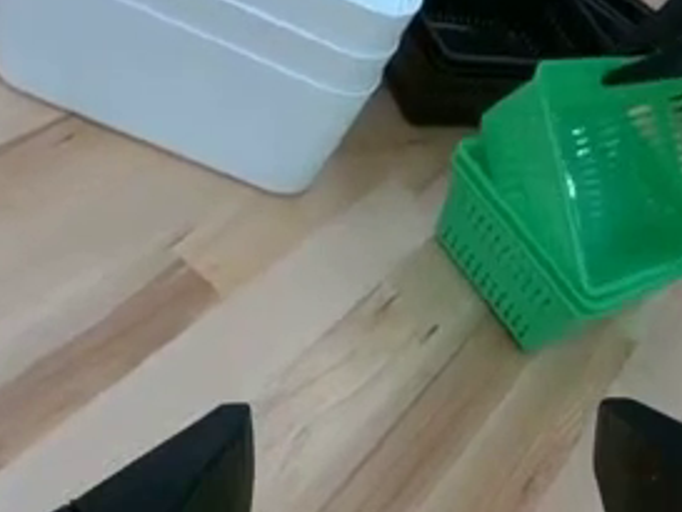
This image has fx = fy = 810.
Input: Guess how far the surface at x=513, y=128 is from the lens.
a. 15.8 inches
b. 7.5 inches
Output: a.
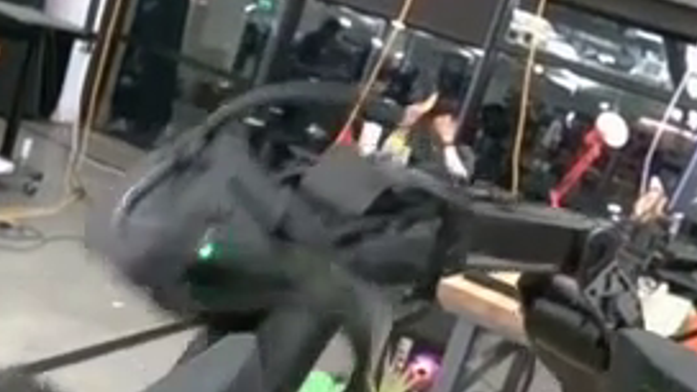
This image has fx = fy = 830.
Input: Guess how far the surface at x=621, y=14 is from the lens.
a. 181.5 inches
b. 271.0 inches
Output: a.
